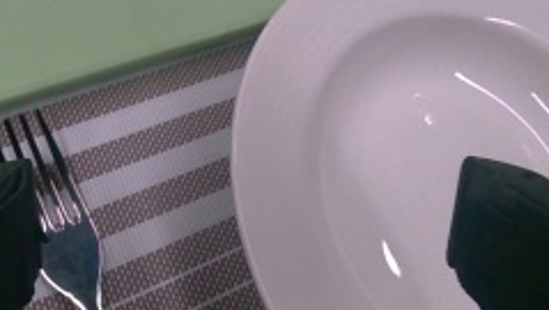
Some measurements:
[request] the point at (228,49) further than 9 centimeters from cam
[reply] yes
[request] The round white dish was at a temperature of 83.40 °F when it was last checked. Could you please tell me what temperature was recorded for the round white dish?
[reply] The recorded temperature of the round white dish was 83.40 °F.
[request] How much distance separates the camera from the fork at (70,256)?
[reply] 16.5 centimeters
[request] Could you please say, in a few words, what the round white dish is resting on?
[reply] A striped placemat
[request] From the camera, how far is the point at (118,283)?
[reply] 16.9 centimeters
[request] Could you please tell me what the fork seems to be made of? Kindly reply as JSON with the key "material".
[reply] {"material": "metal"}
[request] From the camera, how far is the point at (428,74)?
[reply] 23.5 centimeters
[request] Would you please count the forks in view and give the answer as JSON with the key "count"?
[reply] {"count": 1}
